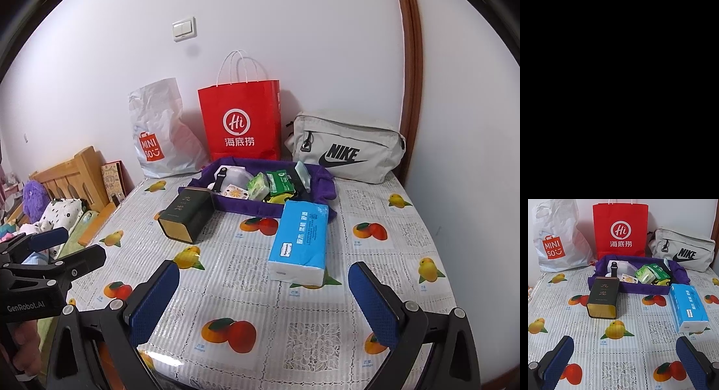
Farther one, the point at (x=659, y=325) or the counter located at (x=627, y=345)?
The point at (x=659, y=325)
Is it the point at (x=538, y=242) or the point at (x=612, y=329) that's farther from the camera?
The point at (x=538, y=242)
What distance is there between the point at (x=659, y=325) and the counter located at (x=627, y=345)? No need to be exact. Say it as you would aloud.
Twelve centimetres
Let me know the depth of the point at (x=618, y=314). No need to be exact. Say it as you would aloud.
Forty centimetres
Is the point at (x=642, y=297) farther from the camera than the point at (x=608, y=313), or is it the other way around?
The point at (x=642, y=297)
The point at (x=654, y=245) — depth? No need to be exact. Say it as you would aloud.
Sixty-one centimetres
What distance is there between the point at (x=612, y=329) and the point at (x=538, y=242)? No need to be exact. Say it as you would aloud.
Forty-six centimetres
